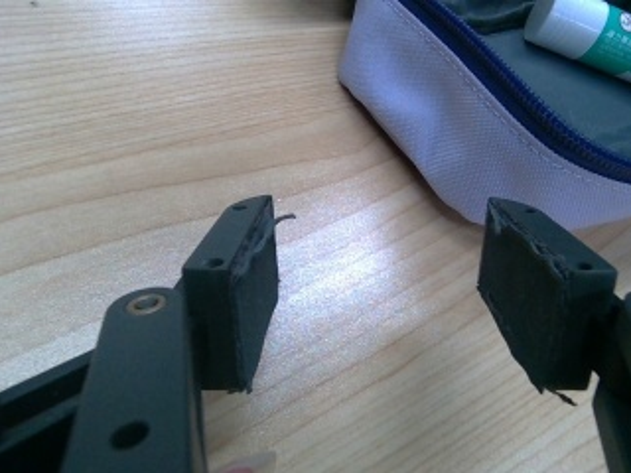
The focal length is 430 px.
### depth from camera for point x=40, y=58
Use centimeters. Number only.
13.5

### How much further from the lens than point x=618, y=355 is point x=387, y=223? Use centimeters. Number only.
6.8

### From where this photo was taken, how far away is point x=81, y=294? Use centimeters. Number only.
10.3

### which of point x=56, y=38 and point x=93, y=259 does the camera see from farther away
point x=56, y=38

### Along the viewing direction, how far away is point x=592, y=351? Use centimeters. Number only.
6.9

